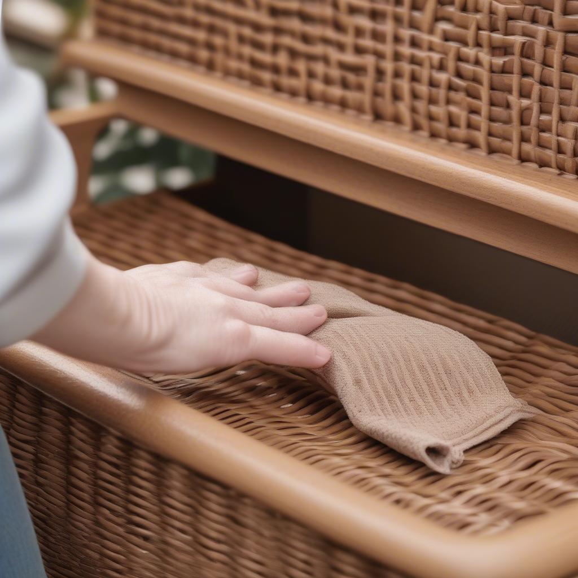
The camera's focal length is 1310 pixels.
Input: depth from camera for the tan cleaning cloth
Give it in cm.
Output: about 83.7 cm
